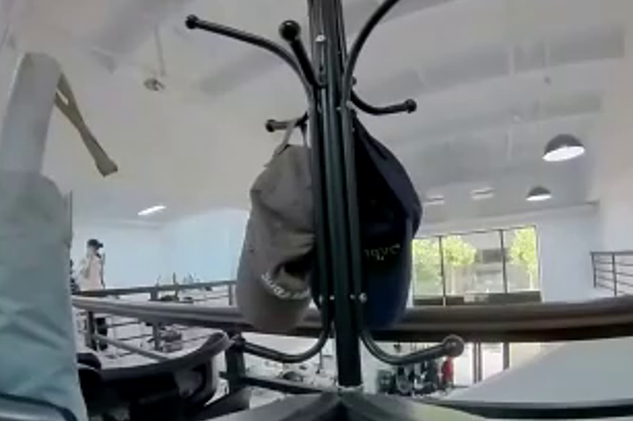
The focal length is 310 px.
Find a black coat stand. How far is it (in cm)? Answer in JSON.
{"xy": [324, 67], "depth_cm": 37.3}
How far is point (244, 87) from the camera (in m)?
3.664
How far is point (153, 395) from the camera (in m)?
0.346
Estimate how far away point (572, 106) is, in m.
3.699
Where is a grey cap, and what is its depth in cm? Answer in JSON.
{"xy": [269, 279], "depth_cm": 39.7}
